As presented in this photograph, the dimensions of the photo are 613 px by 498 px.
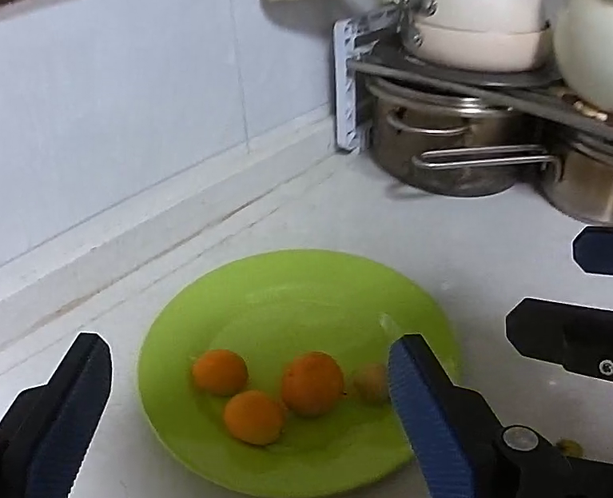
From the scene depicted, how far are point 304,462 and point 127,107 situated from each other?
0.311 meters

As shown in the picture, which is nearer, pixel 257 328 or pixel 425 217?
pixel 257 328

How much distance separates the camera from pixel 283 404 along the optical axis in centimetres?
31.8

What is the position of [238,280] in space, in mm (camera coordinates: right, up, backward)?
(-56, -26, -402)

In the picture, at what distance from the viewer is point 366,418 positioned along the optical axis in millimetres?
305

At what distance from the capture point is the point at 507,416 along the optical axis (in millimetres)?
304

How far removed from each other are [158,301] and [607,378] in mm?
363

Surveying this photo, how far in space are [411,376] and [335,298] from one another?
287mm

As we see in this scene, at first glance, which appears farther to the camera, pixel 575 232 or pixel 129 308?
pixel 575 232

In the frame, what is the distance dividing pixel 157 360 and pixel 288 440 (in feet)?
0.360

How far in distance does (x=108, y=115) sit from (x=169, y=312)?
172 mm

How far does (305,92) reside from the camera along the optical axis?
1.804ft

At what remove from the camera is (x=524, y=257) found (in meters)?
0.435

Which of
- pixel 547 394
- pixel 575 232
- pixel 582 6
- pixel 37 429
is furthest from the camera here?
pixel 575 232

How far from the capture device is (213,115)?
46.3 cm

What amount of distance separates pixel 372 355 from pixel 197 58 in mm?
300

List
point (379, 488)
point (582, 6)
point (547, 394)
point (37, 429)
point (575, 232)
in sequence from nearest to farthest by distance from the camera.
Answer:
point (37, 429)
point (379, 488)
point (547, 394)
point (582, 6)
point (575, 232)

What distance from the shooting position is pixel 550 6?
50.1cm

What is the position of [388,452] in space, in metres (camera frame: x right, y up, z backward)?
(0.050, -0.121, -0.273)

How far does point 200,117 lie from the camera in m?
0.450

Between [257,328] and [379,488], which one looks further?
[257,328]

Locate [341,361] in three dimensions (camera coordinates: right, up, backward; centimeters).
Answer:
(2.6, -8.1, -34.7)

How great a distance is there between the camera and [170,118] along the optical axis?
426 millimetres
